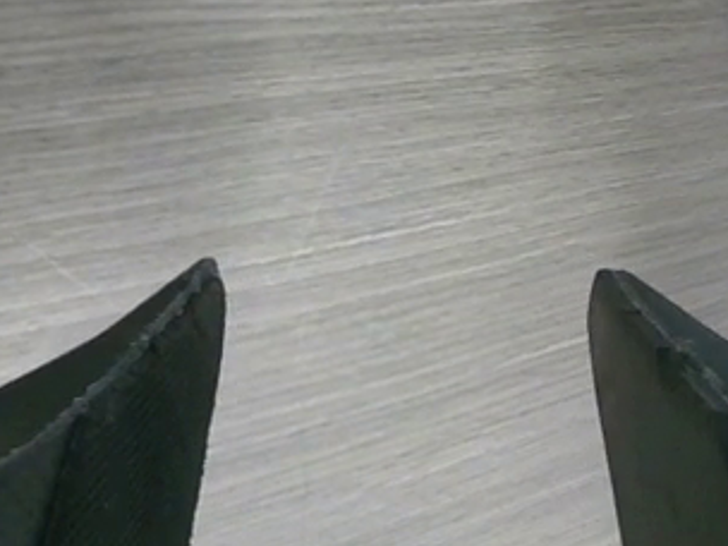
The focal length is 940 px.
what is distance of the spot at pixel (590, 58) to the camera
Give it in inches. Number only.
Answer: 11.8
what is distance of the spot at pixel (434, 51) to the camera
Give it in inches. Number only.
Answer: 10.8
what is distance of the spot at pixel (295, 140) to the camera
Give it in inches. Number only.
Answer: 10.3
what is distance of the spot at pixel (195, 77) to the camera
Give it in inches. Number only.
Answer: 9.7
